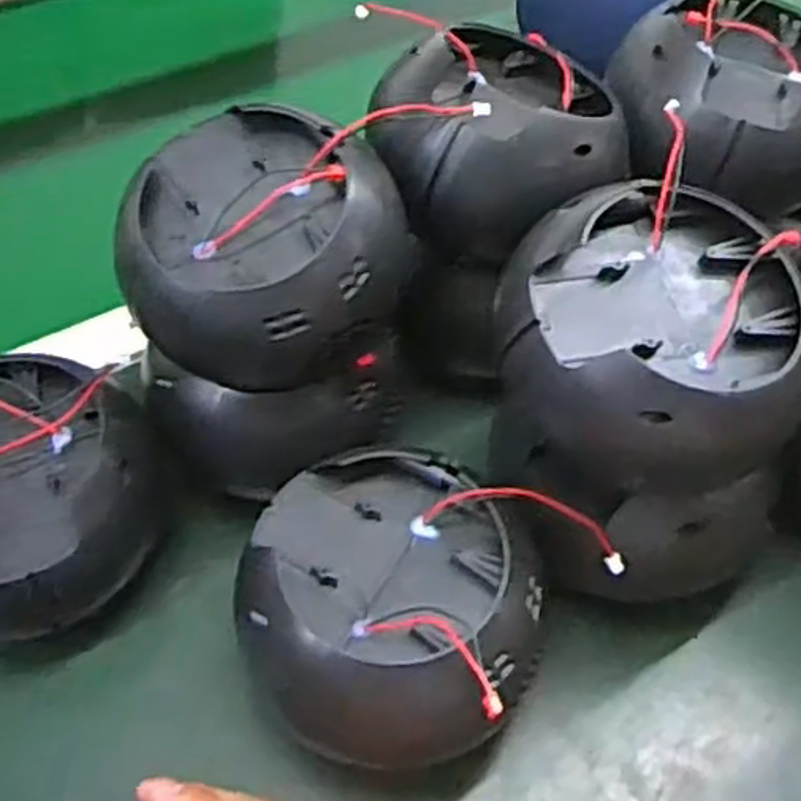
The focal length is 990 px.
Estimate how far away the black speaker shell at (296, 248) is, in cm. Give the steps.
Edges: (113, 248), (417, 248)
True size ≈ 14.1 cm
Apparent size = 417 - 113 = 304 px
Distance from the camera = focal length · true size / apparent size = 990 · 14.1 / 304 = 45.9 cm
